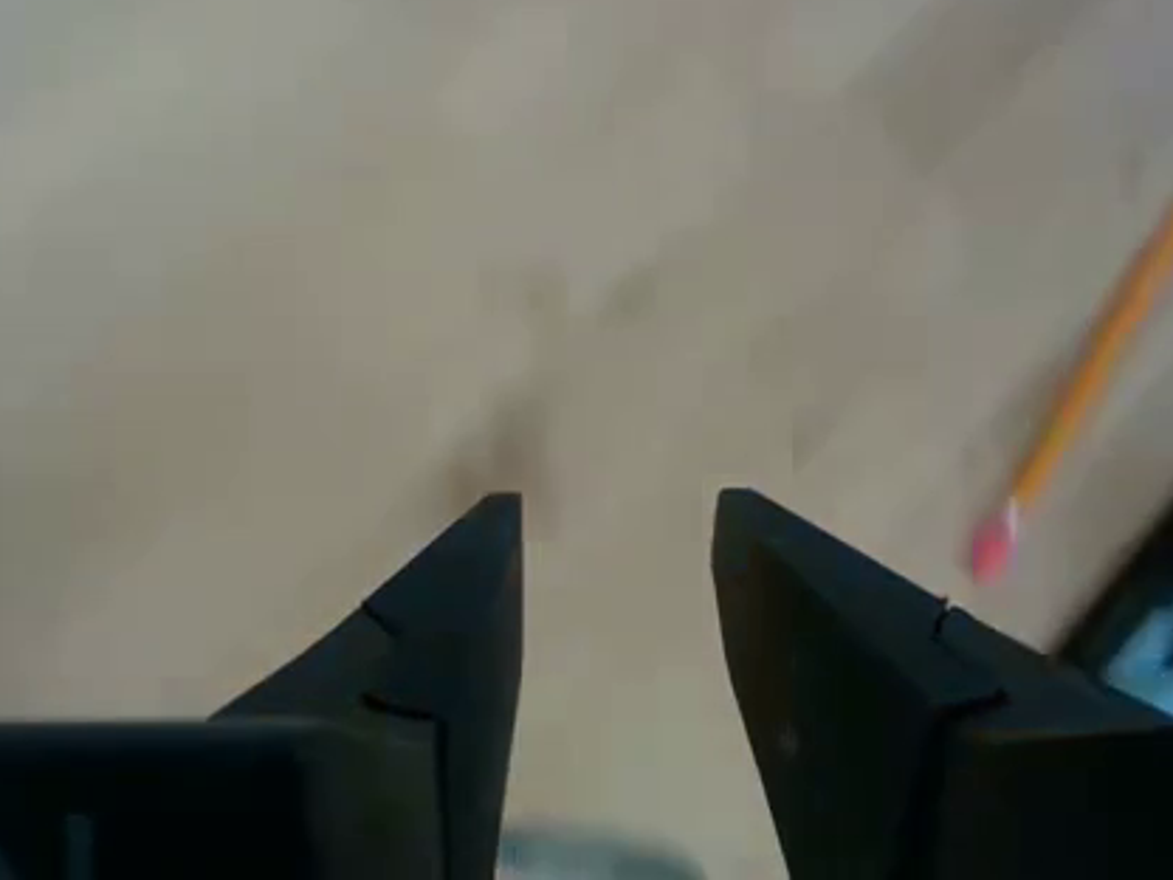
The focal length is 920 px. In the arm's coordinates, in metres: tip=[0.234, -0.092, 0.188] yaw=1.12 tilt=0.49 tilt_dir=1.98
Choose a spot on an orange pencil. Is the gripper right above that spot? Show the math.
Orange pencil: at (1151, 272)
Where the gripper would land: (363, 450)
Gap right in the image ≈ 0.331 m
Gap up in the image ≈ 0.069 m
Image right, in the arm's axes = (cos(yaw), sin(yaw)) = (cos(1.12), sin(1.12)) = (0.436, 0.900)
Image up, in the arm's axes = (-sin(yaw), cos(yaw)) = (-0.900, 0.436)
Move = gap right * image right + gap up * image up = 0.331 * (0.436, 0.900) + 0.069 * (-0.900, 0.436) = (0.082, 0.328) m
Goal = tip + move = (0.234, -0.092) + (0.082, 0.328) = (0.316, 0.236) m
Distance to move = sqrt(0.082^2 + 0.328^2) = 0.338 m
Lined up (within 0.02 m)? 0.338 >= 0.02, so no
